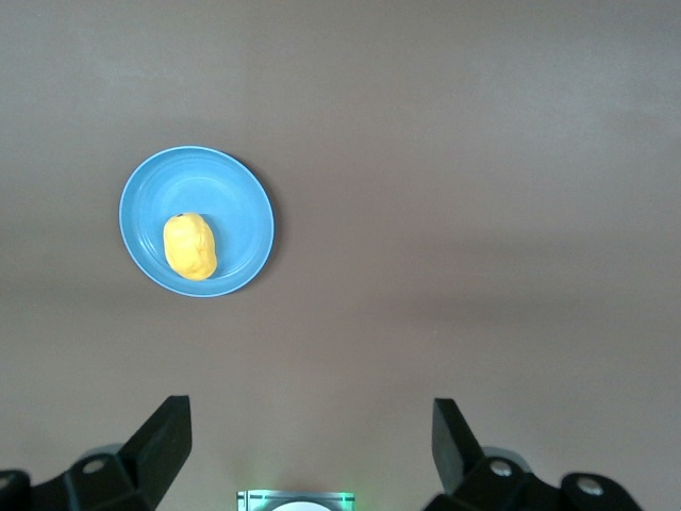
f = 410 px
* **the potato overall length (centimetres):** 9
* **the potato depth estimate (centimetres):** 51
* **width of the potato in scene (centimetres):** 6
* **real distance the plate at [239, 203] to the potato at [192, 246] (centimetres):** 8
